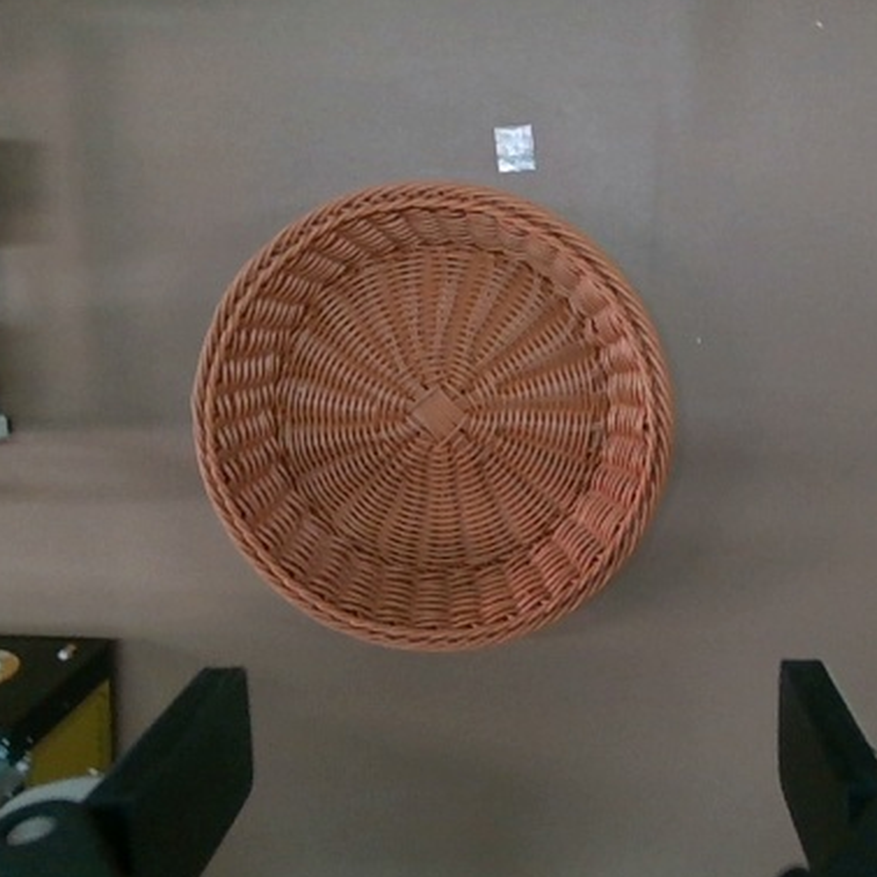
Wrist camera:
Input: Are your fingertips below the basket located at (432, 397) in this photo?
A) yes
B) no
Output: A
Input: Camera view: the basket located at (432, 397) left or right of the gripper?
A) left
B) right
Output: A
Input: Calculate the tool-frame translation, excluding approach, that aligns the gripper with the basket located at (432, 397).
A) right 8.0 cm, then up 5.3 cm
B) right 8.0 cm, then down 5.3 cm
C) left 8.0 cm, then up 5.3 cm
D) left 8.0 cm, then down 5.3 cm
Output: D
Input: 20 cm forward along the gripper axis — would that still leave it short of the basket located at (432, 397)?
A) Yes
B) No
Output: A
